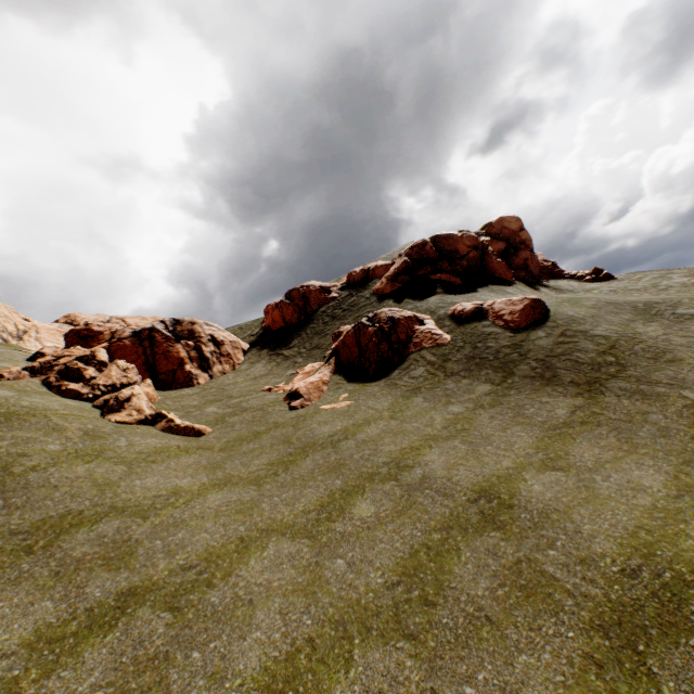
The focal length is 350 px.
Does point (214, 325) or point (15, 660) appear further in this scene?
point (214, 325)

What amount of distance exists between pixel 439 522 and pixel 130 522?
7.88 metres

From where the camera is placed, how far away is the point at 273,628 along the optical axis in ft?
20.5

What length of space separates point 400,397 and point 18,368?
19.0 meters

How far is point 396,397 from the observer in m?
16.2

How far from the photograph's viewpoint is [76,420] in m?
13.7

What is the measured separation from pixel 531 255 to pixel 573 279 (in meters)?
4.85

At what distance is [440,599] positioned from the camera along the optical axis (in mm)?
6480

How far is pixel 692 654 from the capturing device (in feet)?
16.3

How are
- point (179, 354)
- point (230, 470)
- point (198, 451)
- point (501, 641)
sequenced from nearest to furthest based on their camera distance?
point (501, 641) < point (230, 470) < point (198, 451) < point (179, 354)

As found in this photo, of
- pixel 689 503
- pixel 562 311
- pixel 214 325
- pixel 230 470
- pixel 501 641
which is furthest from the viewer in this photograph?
pixel 214 325

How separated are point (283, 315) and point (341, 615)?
28256mm

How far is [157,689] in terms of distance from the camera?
546 cm

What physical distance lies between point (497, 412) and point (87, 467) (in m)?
14.3

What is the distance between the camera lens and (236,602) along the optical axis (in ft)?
22.2

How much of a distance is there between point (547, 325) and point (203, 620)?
1740 centimetres

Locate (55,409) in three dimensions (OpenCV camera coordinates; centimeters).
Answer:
(-1185, 254, 1412)

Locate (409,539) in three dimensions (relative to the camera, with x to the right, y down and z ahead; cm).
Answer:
(143, 441, 795)

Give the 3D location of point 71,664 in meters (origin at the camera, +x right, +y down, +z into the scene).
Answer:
(-4.69, 5.39, 5.89)

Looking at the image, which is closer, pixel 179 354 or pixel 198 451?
pixel 198 451

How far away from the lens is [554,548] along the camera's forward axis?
22.7 ft

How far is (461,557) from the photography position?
7.23 meters

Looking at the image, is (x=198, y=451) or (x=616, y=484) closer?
(x=616, y=484)
